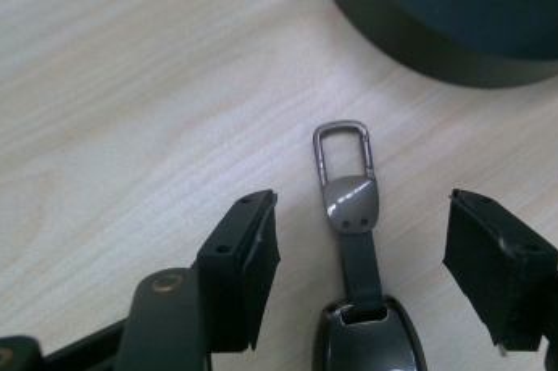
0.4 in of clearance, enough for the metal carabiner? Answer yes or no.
No
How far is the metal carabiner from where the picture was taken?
5 in
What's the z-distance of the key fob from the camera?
5 in
